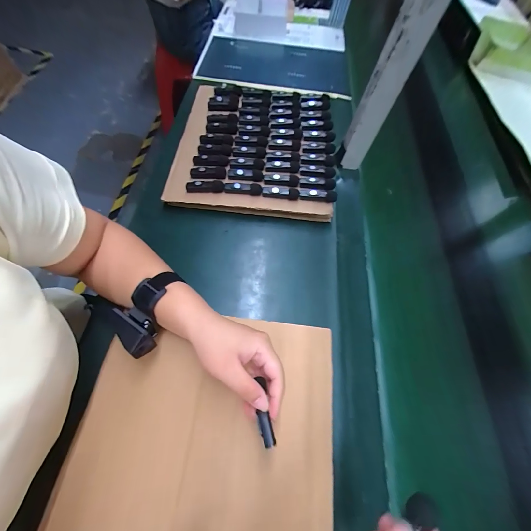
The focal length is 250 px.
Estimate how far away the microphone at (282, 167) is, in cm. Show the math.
Edge pixels: (265, 165), (299, 167)
Physical size parallel to the image plane ≈ 6.3 cm
Apparent size = sqrt((299 - 265)^2 + (167 - 165)^2) = 34 px
Distance from the camera = focal length * physical size / apparent size = 250 * 6.3 / 34 = 46.3 cm
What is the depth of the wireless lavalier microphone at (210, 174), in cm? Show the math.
Edge pixels: (190, 173), (226, 173)
Physical size parallel to the image plane ≈ 6.5 cm
Apparent size = 226 - 190 = 36 px
Distance from the camera = focal length * physical size / apparent size = 250 * 6.5 / 36 = 45.1 cm
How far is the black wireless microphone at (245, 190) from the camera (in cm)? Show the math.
Edge pixels: (223, 188), (262, 189)
Physical size parallel to the image plane ≈ 6.6 cm
Apparent size = sqrt((262 - 223)^2 + (189 - 188)^2) = 39 px
Distance from the camera = focal length * physical size / apparent size = 250 * 6.6 / 39 = 42.3 cm
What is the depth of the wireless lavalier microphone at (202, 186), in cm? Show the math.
Edge pixels: (185, 186), (224, 186)
Physical size parallel to the image plane ≈ 6.7 cm
Apparent size = 224 - 185 = 39 px
Distance from the camera = focal length * physical size / apparent size = 250 * 6.7 / 39 = 42.9 cm
